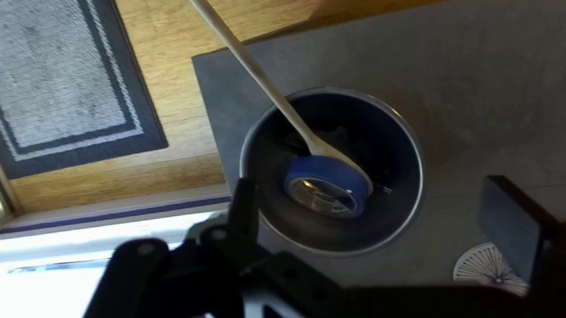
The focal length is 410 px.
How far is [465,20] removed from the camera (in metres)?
0.415

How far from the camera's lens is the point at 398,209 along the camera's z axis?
45.1 centimetres

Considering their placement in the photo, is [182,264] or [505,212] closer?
[182,264]

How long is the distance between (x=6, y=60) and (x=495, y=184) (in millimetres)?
1814

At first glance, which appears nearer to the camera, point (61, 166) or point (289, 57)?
point (289, 57)

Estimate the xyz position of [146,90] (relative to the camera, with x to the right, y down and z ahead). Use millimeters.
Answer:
(-472, -238, 1435)

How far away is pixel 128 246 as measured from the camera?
10.9 cm

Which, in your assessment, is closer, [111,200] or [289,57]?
[289,57]

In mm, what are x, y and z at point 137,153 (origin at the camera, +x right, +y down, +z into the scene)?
(-538, -23, 1548)

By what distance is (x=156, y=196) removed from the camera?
158.0 cm

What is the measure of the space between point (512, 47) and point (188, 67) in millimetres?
1103

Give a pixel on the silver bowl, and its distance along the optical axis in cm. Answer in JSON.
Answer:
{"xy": [334, 238], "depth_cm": 47.9}

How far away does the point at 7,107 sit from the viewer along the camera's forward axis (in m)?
1.625

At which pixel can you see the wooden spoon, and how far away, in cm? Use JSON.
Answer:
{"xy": [266, 80], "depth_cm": 39.1}

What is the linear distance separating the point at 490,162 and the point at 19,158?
1809 mm

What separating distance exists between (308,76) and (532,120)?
247 mm

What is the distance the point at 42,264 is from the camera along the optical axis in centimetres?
149.5

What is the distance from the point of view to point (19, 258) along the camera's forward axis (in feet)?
5.143

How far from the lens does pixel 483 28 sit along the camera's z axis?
16.28 inches

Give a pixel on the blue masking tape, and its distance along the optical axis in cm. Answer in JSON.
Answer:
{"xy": [317, 168], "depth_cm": 43.5}
